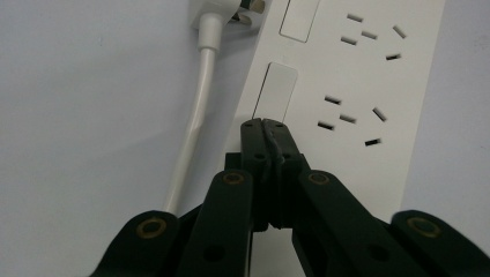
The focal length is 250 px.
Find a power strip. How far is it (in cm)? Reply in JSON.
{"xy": [338, 77], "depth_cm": 11.8}
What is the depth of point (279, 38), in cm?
11.9
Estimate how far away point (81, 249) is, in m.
0.125
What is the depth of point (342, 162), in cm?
11.3
